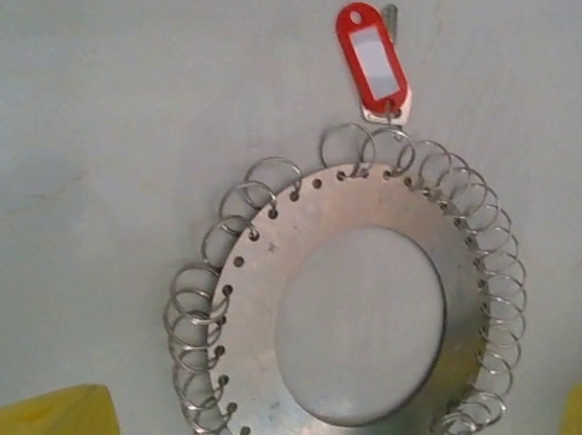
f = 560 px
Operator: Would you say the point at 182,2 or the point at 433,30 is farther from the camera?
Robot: The point at 433,30.
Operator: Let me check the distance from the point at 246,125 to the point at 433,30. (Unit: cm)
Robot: About 10.2cm.
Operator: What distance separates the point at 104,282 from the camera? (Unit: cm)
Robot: About 19.9cm.
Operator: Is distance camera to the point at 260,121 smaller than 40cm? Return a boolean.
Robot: True
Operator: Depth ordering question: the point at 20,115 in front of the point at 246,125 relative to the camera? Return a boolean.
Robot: True
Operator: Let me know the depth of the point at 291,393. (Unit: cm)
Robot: About 22.9cm.
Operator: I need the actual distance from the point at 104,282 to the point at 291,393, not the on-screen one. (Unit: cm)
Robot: About 8.7cm.
